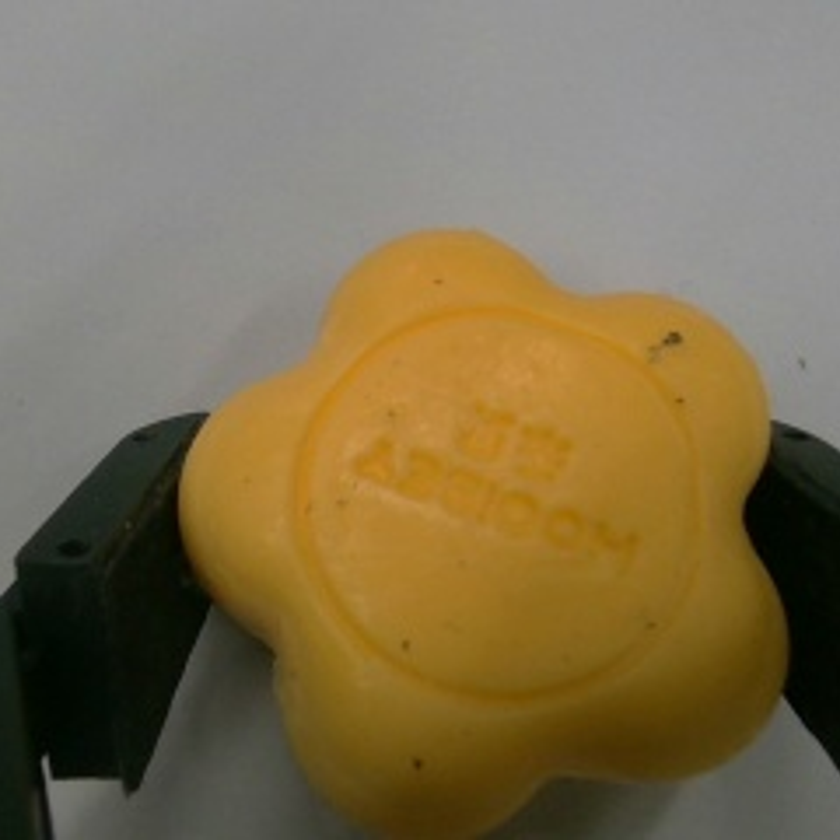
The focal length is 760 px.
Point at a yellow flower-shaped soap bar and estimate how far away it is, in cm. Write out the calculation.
Pixel: (463, 491)
Edge pixels: (409, 240), (562, 771)
Apparent size = √((562 − 409)² + (771 − 240)²) = 553 px
Actual size ≈ 5.2 cm
Distance from the camera = focal length × actual size ÷ apparent size = 760 × 5.2 ÷ 553 = 7.1 cm
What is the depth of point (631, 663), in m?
0.064
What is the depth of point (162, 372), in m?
0.116
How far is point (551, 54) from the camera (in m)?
0.133
